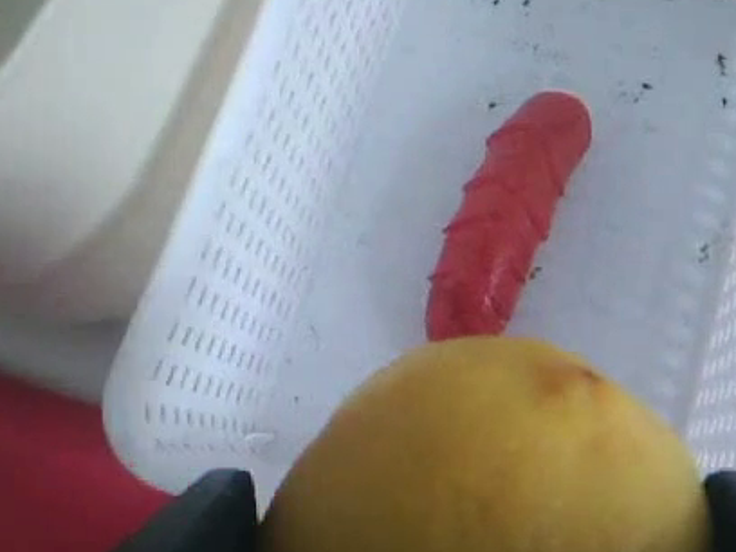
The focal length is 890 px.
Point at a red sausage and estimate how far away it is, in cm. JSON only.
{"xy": [502, 222], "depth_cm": 26.2}
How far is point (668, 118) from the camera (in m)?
0.294
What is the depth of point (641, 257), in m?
0.283
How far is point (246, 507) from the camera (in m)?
0.109
